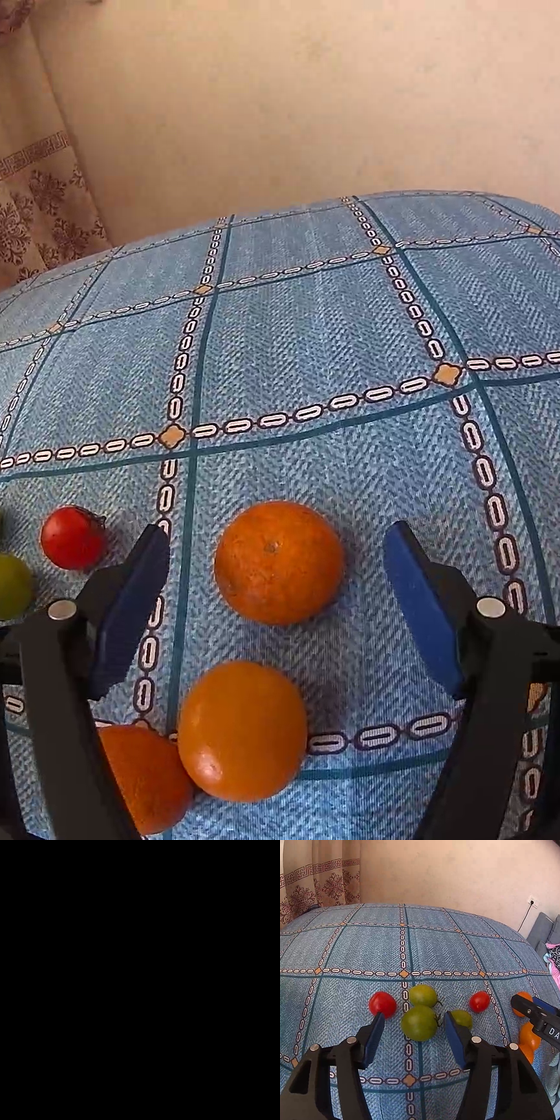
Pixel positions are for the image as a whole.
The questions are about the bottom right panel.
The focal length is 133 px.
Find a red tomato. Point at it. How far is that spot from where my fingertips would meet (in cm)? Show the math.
Where the fingertips would meet: at (412, 1016), depth ≈ 13.1 cm
Red tomato: at (382, 1004), depth ≈ 12.6 cm
Ahead = object depth − fingertip depth = 12.6 − 13.1 = -0.5 cm
Right of the fingertips ≈ -2.9 cm
Down from the fingertips ≈ -1.2 cm
Total distance = √(ahead² + right² + down²) = √((-0.5)² + (-2.9)² + (-1.2)²) = 3.2 cm
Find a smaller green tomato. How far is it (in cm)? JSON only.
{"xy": [462, 1019], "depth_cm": 12.3}
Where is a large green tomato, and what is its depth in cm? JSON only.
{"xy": [419, 1023], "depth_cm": 11.3}
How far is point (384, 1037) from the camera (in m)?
0.127
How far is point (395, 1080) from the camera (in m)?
0.100
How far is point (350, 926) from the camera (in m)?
0.232
